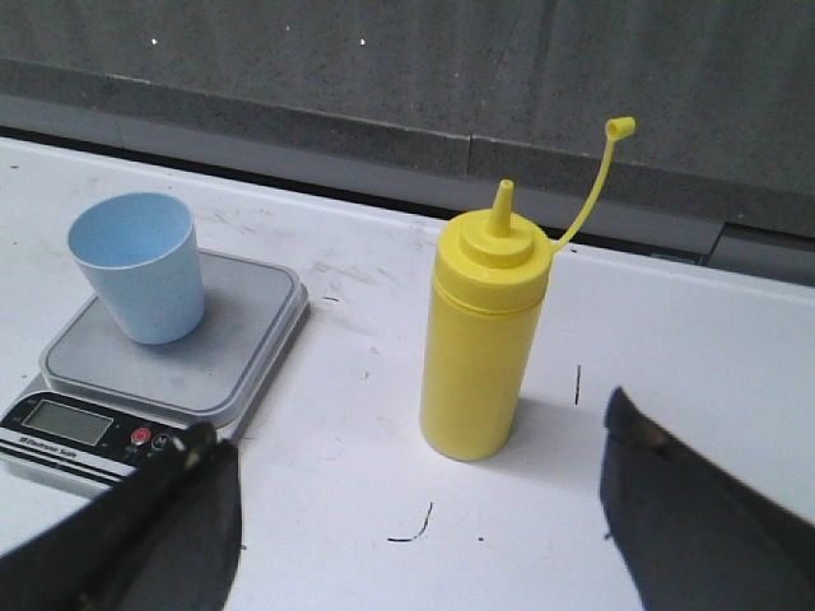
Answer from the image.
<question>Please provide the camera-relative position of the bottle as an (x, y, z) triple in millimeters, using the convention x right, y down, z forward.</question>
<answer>(44, -17, 308)</answer>
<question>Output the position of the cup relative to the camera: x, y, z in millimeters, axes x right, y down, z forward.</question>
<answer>(-184, -33, 427)</answer>
